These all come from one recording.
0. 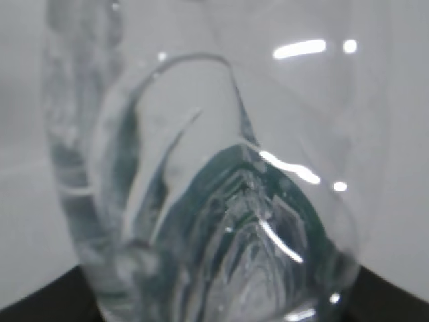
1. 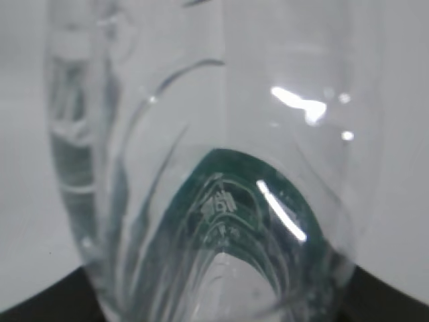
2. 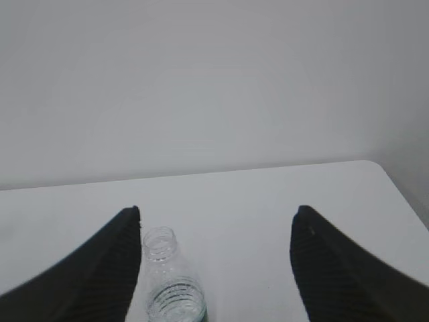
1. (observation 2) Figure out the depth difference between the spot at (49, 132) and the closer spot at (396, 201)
The gap is 8.1 cm.
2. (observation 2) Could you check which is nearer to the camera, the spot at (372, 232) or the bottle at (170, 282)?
Should be the bottle at (170, 282).
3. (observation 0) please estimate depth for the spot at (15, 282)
About 17.7 cm from the camera.
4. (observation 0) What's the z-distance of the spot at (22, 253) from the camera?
Maybe 18.3 cm.
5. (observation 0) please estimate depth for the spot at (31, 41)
The depth is 20.3 cm.
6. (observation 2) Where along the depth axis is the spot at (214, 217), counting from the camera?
It's about 54.3 cm away.
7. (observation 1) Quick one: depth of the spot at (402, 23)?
Roughly 37.1 cm.
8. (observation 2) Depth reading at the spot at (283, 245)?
Roughly 47.8 cm.
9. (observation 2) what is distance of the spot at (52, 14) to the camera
Somewhere near 48.6 cm.
